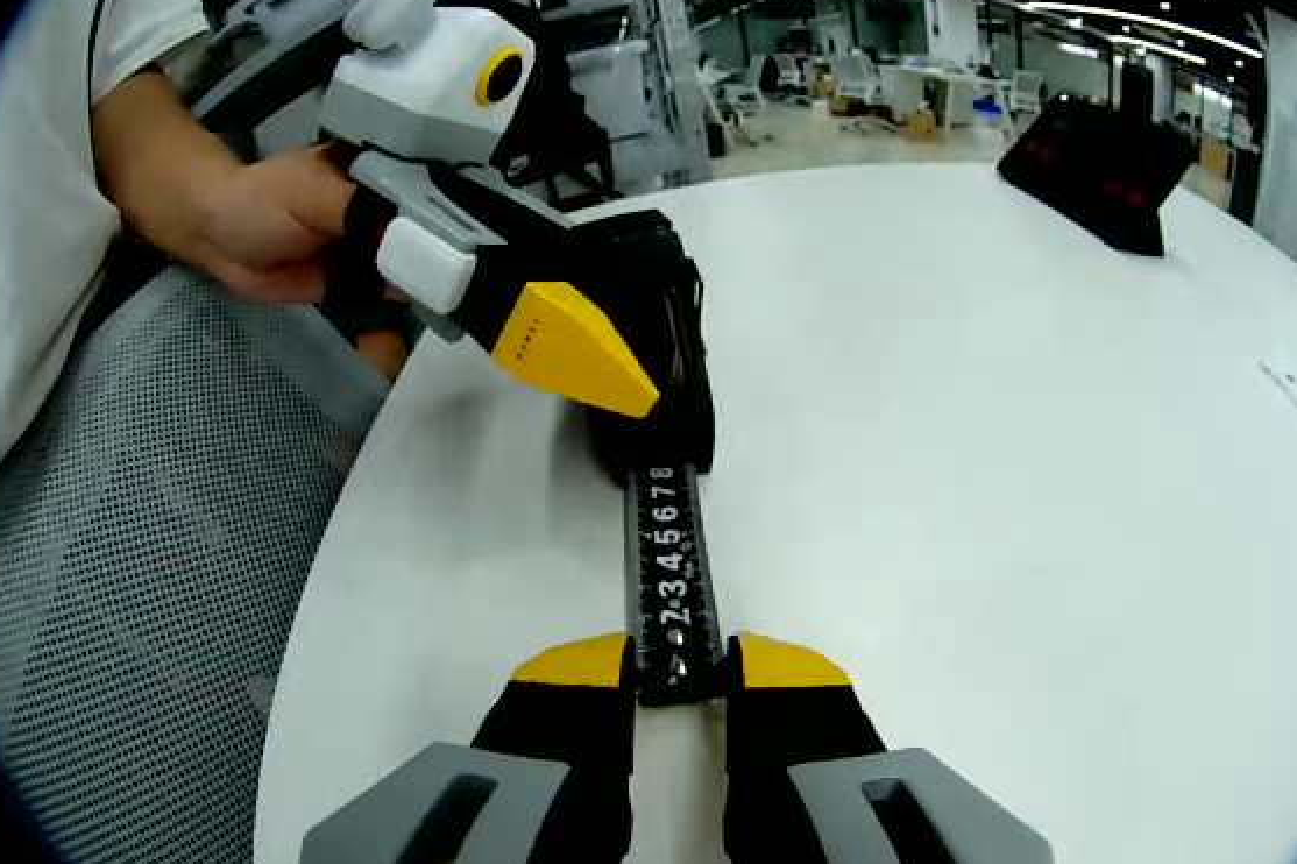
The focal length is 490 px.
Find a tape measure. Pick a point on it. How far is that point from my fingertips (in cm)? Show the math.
Where the fingertips would meet: at (697, 613), depth ~ 12.5 cm
Tape measure: at (671, 602), depth ~ 12.0 cm
Forward = object depth - fingertip depth = 12.0 - 12.5 = -0.5 cm
Right of the fingertips ~ -0.7 cm
Down from the fingertips ~ -0.6 cm
Distance = sqrt(forward**2 + right**2 + down**2) = sqrt((-0.5)**2 + (-0.7)**2 + (-0.6)**2) = 1.0 cm
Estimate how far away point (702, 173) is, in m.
0.880
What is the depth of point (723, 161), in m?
3.381
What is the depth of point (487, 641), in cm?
13.4
